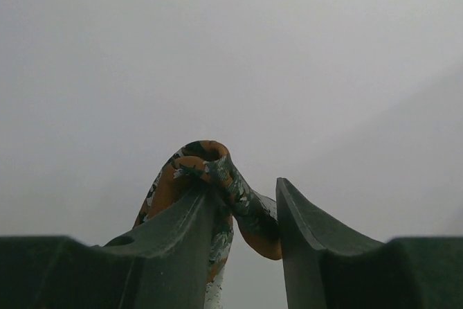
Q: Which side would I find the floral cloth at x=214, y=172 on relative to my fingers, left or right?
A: Left
